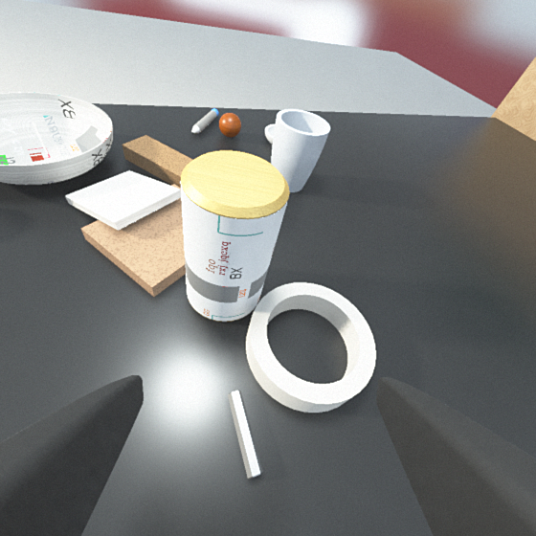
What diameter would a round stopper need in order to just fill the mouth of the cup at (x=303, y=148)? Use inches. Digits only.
2
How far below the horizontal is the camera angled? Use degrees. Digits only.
49
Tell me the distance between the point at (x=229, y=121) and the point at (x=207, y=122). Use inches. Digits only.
2
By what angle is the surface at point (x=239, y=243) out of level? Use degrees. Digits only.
90
